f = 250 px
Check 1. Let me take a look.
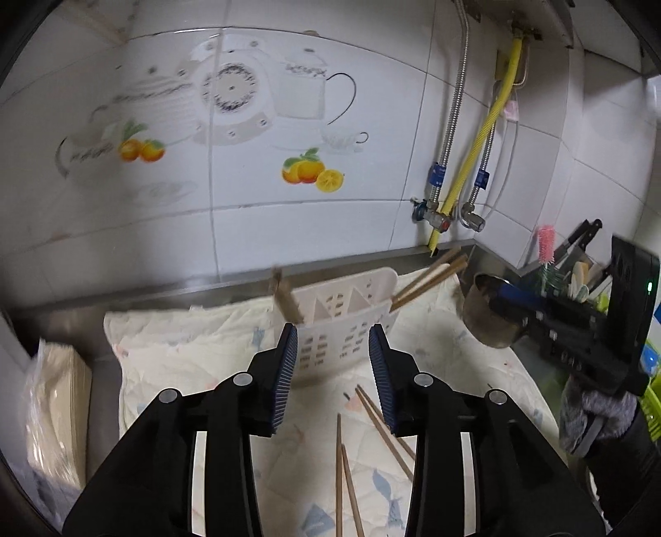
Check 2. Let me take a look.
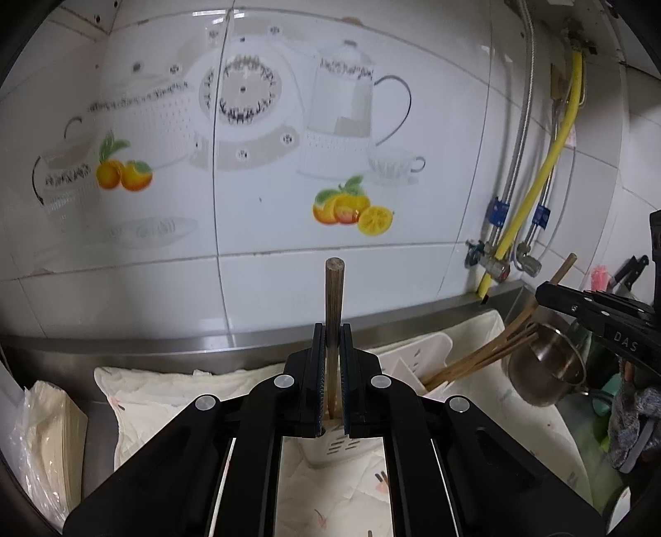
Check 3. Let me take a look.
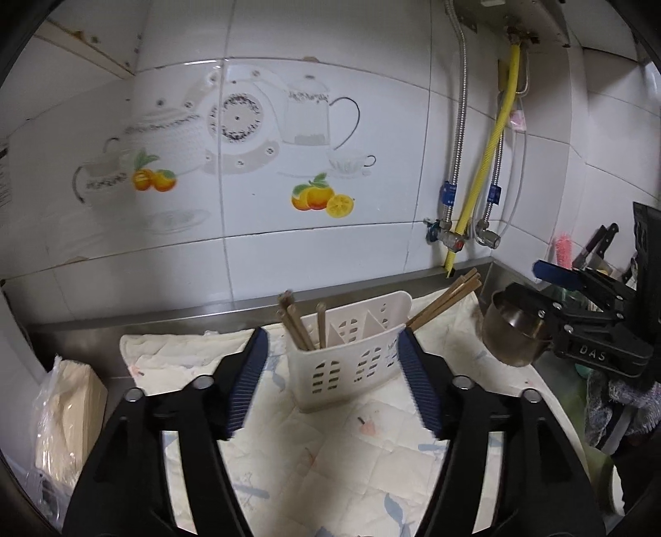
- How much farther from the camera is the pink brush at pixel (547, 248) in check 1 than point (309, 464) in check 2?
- 214 mm
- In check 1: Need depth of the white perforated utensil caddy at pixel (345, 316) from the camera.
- Around 302 mm
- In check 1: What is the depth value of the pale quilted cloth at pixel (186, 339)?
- Around 343 mm
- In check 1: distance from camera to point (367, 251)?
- Around 495 mm
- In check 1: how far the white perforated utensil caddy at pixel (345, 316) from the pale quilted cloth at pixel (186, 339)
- Around 255 mm
